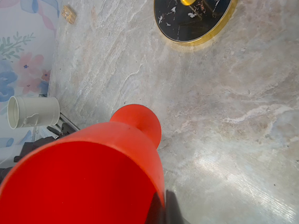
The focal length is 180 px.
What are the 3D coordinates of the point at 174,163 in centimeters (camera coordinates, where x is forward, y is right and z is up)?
(34.5, 5.0, -9.4)

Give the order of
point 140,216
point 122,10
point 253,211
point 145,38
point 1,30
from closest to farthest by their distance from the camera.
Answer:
point 140,216 < point 253,211 < point 145,38 < point 122,10 < point 1,30

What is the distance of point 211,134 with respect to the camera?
0.969 feet

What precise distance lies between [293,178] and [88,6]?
0.584 metres

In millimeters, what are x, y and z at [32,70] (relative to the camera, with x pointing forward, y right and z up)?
(666, -417, 145)

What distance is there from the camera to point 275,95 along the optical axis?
0.232m

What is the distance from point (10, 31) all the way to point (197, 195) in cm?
69.5

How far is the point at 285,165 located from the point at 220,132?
96 mm

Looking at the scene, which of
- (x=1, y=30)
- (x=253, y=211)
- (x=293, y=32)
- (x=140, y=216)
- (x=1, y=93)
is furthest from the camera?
(x=1, y=93)

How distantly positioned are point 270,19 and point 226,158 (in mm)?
207

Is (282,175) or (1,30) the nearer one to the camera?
(282,175)

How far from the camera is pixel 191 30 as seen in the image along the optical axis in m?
0.286

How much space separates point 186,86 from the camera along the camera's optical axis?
0.320 metres

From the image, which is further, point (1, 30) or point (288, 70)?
point (1, 30)

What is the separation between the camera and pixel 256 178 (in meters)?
0.255

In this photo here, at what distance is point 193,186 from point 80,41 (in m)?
0.477

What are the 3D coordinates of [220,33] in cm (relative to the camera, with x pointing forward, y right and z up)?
(27.4, 11.8, 12.2)

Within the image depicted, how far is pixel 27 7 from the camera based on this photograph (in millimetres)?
579

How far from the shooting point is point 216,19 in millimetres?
258

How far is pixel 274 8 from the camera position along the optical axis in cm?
22.5

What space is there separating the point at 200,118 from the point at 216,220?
164 millimetres

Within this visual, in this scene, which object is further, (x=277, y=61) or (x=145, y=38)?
(x=145, y=38)

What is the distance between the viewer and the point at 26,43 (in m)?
0.619
